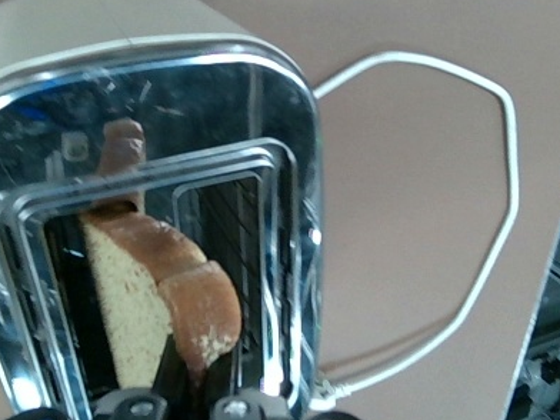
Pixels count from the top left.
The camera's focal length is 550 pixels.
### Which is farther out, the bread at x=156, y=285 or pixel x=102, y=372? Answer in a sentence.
It's pixel x=102, y=372.

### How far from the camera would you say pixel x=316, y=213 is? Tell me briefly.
Depth: 256 mm.

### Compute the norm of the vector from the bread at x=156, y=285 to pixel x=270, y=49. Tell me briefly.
About 110 mm apart.

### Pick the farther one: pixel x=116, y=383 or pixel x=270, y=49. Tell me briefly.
Pixel x=116, y=383, by depth.

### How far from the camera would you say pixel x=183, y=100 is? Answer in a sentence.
It's 200 mm away.

